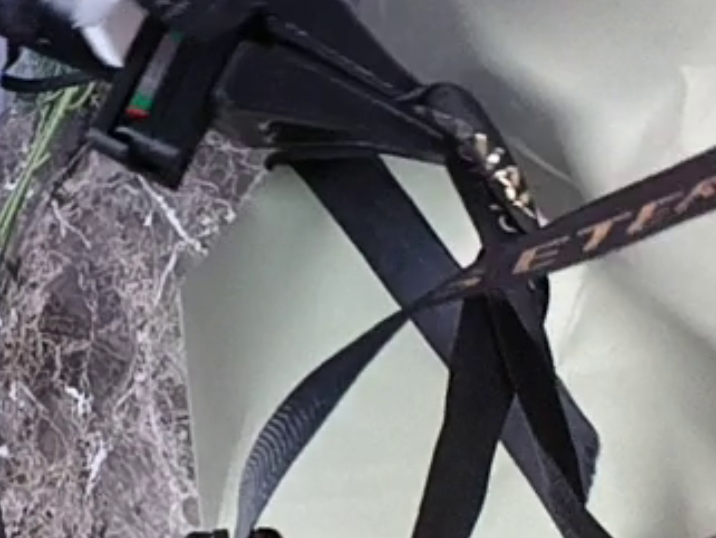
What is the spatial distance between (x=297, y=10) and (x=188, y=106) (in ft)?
0.137

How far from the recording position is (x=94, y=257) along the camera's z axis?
465 mm

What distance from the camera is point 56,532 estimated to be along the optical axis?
372mm

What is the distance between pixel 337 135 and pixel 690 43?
113 mm

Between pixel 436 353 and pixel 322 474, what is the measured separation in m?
0.058

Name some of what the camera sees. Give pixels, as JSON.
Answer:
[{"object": "ribbon", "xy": [623, 222]}]

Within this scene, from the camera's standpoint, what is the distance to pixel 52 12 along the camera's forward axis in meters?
0.203

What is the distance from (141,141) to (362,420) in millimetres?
127

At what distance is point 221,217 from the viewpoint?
41.6 centimetres

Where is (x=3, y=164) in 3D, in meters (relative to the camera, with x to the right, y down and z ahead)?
(-0.307, -0.088, 0.609)

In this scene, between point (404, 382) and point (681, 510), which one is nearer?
point (681, 510)

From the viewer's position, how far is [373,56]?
0.218m

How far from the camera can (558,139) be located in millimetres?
240

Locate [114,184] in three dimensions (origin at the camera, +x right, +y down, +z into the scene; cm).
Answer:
(-16.3, -5.6, 49.2)

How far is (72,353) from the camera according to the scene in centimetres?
43.3

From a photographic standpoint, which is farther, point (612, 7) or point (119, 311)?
point (119, 311)

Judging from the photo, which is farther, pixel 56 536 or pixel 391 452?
pixel 56 536

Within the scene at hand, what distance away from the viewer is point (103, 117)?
200 millimetres
